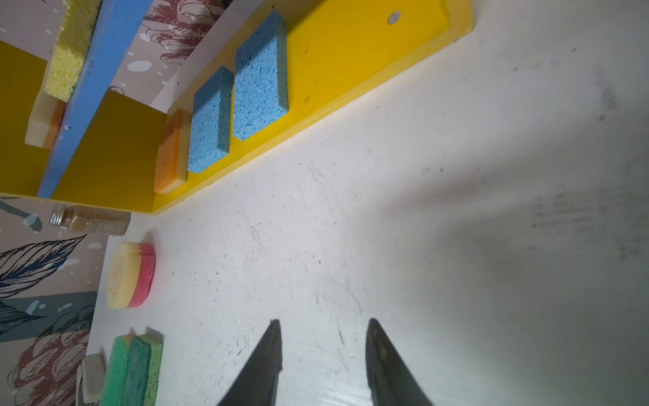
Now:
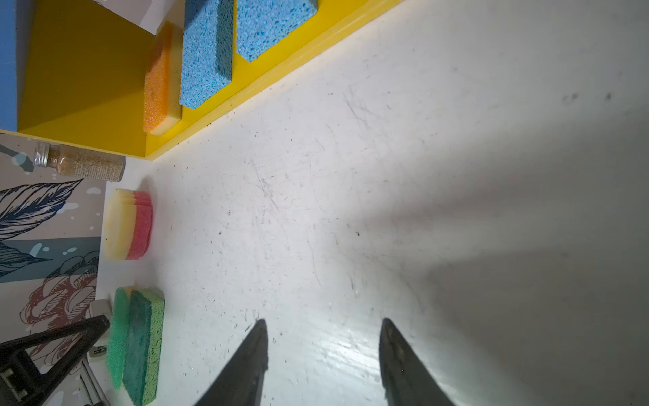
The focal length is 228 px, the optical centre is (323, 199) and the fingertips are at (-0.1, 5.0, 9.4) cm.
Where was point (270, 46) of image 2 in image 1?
[256, 132]
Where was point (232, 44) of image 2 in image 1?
[230, 129]
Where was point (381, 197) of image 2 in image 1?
[333, 234]
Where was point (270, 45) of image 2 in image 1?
[257, 131]
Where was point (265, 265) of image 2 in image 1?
[254, 295]
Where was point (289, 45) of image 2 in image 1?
[270, 131]
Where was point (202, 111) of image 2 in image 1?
[204, 175]
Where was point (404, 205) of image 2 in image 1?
[347, 239]
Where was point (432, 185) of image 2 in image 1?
[363, 224]
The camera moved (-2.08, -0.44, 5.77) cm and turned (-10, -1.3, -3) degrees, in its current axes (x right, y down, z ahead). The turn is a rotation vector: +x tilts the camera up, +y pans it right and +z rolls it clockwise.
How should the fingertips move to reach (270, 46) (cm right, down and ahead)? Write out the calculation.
Same point in image 1: (256, 132)
Lens distortion: small, but non-square pixels can throw off triangulation
Estimated depth ≈ 17.8 cm
Right of the camera ≈ -4.2 cm
Down from the camera ≈ -11.2 cm
From the fingertips = (right, down, depth) − fingertips = (-4.2, -11.2, 17.8) − (-0.1, 5.0, 9.4) = (-4.1, -16.2, 8.4) cm
Between the fingers? no
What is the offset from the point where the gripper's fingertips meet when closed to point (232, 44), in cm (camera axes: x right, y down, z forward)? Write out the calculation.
Same point in image 1: (230, 129)
Lens distortion: small, but non-square pixels can throw off triangulation
Estimated depth ≈ 21.6 cm
Right of the camera ≈ -8.7 cm
Down from the camera ≈ -13.8 cm
From the fingertips = (right, down, depth) − fingertips = (-8.7, -13.8, 21.6) − (-0.1, 5.0, 9.4) = (-8.6, -18.8, 12.2) cm
Between the fingers? no
